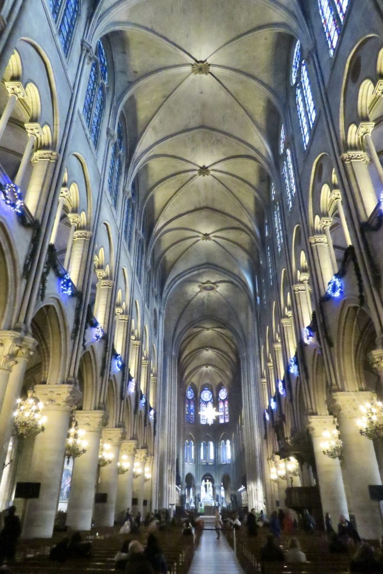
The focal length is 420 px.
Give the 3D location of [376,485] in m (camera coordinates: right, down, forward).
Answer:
(4.96, 5.31, 11.30)

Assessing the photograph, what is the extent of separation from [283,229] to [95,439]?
12992 millimetres

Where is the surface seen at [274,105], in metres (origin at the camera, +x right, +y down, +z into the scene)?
(4.14, -9.08, 21.05)

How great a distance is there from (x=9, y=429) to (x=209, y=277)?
31037 mm

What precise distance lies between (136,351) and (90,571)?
771 inches

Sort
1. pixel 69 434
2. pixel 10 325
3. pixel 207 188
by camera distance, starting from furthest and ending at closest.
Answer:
pixel 207 188 → pixel 69 434 → pixel 10 325

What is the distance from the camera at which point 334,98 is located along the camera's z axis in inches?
516

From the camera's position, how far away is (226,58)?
20562 millimetres

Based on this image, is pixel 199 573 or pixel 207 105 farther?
pixel 207 105

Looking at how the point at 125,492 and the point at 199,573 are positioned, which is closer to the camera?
the point at 199,573

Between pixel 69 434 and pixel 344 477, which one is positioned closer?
pixel 69 434

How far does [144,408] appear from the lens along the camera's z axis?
2723 centimetres

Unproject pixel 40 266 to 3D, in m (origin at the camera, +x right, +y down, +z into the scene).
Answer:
(-3.88, -0.54, 10.84)

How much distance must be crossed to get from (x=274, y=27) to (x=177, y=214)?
49.2 feet

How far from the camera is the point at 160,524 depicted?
68.6 feet

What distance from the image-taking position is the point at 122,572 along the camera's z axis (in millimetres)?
5406

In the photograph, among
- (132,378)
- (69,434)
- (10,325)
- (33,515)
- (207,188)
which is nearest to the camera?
(10,325)

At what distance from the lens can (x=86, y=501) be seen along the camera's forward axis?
1471 centimetres

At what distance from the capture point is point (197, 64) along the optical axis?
20781 millimetres

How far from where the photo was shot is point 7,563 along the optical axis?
633cm

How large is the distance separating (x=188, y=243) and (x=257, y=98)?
47.6 feet

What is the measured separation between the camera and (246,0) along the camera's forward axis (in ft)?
59.4

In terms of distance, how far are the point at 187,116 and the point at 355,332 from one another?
16.4 meters
